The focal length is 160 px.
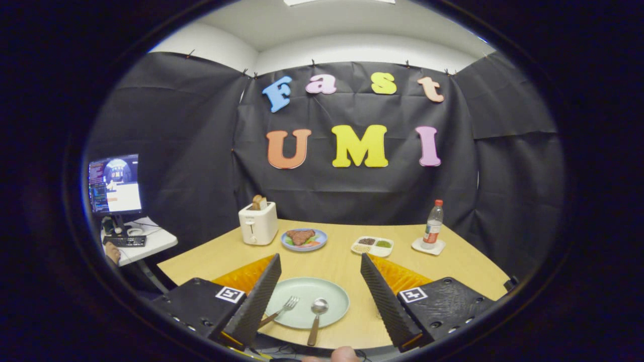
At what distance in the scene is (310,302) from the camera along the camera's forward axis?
0.28m

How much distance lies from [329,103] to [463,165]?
1.05 metres

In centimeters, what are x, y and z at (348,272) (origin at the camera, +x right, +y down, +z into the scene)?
(7.0, 31.1, 43.2)

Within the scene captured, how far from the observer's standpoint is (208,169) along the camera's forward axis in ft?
2.86

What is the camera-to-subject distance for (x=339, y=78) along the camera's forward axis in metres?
0.93

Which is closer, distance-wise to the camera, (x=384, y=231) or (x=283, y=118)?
(x=384, y=231)

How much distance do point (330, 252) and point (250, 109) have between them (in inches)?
48.47

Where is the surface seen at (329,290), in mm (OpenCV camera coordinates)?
(9, 306, 326)

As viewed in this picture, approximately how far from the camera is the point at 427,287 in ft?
0.19

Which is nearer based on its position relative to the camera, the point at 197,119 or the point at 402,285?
the point at 402,285

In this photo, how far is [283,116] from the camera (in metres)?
1.04

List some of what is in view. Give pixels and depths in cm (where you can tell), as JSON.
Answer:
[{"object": "white toaster", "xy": [258, 223], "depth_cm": 56.5}, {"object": "monitor", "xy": [114, 183]}, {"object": "wooden table", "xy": [452, 267]}, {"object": "bottle", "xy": [432, 224], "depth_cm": 49.8}, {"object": "spoon", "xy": [318, 309]}, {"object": "fork", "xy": [286, 307]}]

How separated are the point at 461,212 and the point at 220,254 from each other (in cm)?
143.3

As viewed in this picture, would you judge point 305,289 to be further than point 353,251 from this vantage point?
No

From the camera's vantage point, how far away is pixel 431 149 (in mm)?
865

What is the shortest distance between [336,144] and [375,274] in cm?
96.7

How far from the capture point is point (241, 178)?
3.621 feet

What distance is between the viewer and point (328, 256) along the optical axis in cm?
53.3
